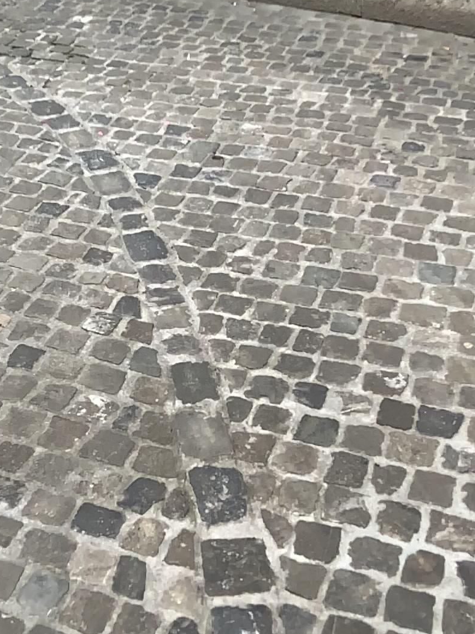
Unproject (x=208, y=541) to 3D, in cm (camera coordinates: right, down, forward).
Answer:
(-6, 43, 191)

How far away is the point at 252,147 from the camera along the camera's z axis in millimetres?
3450

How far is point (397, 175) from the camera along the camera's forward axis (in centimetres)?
325

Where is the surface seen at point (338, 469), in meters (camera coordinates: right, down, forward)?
(0.21, 0.32, 2.08)

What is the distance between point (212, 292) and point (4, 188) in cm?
92

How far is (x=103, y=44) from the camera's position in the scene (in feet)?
14.4

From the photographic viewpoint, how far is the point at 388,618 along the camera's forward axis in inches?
69.4

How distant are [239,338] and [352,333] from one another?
0.29 meters

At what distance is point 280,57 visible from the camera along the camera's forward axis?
4.28 meters

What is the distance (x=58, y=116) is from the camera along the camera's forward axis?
364 centimetres

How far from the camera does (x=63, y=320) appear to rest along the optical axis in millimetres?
2515

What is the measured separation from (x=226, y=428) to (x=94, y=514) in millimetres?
378

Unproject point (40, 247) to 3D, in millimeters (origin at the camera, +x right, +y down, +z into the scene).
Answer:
(-587, -205, 2820)

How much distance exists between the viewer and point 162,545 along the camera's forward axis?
6.22ft

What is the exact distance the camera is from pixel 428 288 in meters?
2.65

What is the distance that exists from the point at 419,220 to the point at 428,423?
3.13 feet
